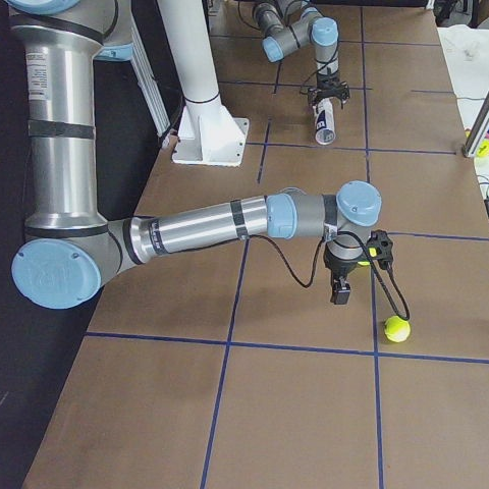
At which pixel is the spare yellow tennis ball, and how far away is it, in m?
(484, 148), 1.551 m
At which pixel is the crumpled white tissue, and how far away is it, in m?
(465, 43), 2.103 m
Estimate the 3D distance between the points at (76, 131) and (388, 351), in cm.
85.8
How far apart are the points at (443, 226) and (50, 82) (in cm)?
111.5
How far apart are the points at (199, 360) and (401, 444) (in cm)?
54.4
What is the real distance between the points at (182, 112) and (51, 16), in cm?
89.6
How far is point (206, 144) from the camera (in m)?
1.369
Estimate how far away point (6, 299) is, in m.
0.851
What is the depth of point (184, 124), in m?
1.428
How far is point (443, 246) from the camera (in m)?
1.206
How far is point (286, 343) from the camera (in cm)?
102.1
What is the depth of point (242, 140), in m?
1.465
